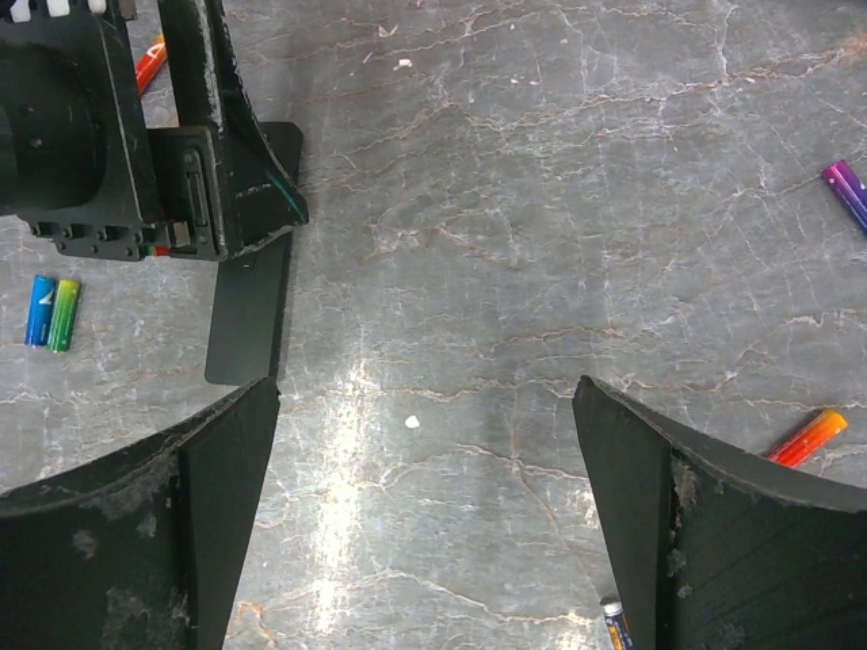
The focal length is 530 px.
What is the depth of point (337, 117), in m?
0.306
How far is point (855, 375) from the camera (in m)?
0.242
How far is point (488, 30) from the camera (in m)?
0.297
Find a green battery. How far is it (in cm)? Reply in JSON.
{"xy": [68, 290], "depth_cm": 31.4}
